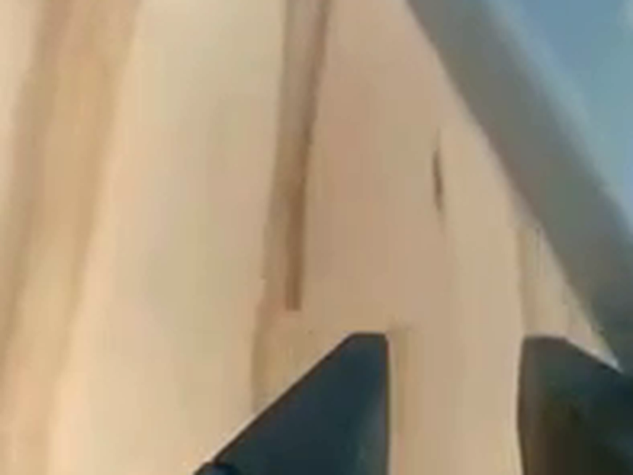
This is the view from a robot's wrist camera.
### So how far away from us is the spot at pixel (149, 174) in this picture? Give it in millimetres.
278mm.

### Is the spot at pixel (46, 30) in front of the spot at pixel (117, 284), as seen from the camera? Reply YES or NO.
NO

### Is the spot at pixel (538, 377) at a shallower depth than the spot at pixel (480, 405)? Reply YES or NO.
YES

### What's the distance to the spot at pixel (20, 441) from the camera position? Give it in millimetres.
Estimated at 230mm.

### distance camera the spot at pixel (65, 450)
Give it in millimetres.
Maybe 230mm.

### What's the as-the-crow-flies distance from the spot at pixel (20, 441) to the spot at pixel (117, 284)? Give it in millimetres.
~45mm

